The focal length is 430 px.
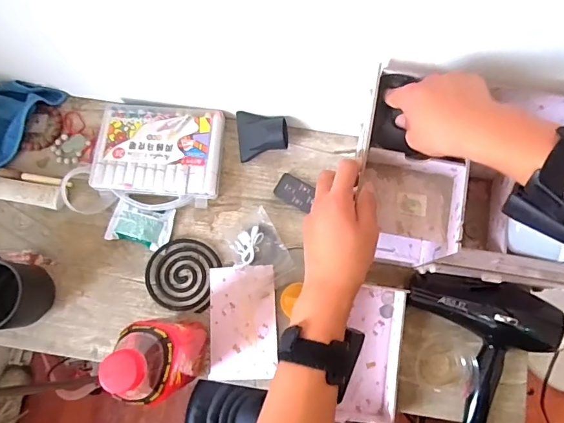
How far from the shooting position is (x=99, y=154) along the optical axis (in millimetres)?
666

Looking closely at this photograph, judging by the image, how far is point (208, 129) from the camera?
26.22 inches

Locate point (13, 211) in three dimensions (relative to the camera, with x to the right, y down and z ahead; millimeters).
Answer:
(-410, 1, 683)

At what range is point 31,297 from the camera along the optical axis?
2.056ft

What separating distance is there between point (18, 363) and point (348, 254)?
4.504 feet

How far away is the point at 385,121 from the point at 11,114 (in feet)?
1.876

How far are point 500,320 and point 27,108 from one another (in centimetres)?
75.5

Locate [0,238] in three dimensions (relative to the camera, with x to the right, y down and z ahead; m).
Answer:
(-0.433, 0.042, 0.688)

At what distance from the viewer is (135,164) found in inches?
25.99

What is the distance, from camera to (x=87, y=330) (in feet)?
2.145

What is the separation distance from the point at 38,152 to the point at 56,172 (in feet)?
0.143

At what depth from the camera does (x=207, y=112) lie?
0.675 m

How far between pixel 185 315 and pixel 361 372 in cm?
26.8

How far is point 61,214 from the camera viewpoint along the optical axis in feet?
2.208

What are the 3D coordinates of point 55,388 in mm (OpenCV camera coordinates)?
(-655, 515, 1289)

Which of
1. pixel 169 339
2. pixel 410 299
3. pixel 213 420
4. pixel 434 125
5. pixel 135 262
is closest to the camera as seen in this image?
pixel 434 125

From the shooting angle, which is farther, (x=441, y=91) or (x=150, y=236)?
(x=150, y=236)

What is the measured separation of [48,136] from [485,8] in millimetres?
772

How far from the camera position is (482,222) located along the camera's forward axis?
0.509 meters

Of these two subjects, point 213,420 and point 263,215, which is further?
point 213,420

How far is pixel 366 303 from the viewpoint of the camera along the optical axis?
61.4cm

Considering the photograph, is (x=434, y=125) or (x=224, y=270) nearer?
(x=434, y=125)

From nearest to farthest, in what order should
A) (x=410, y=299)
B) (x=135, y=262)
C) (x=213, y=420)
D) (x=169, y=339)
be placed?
1. (x=169, y=339)
2. (x=410, y=299)
3. (x=135, y=262)
4. (x=213, y=420)
